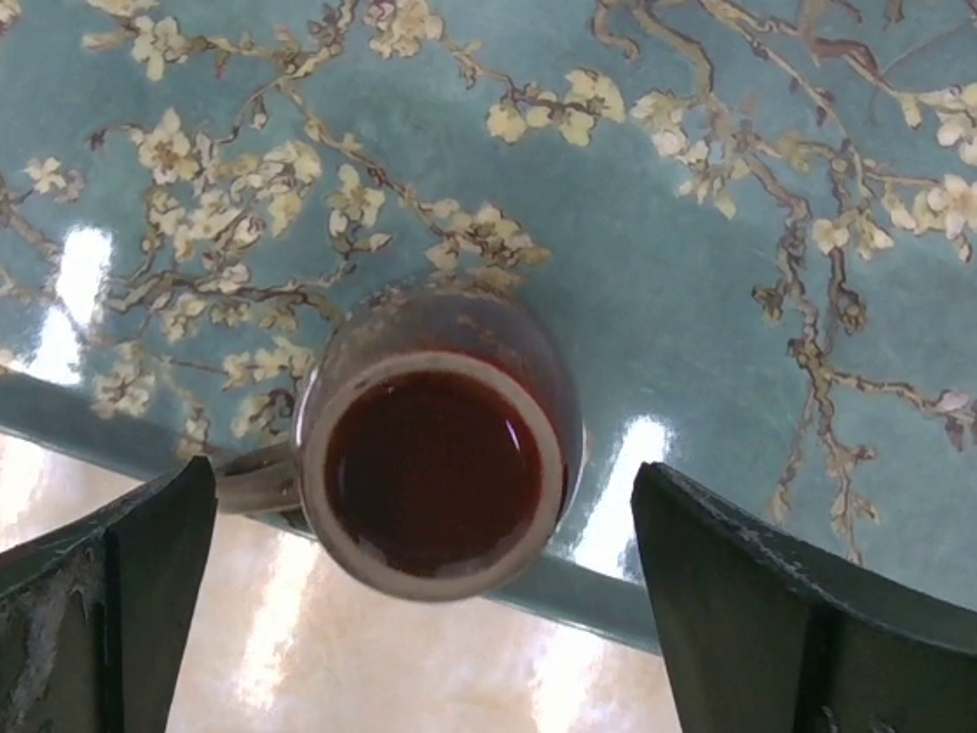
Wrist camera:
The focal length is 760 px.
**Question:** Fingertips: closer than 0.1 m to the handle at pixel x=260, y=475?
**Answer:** yep

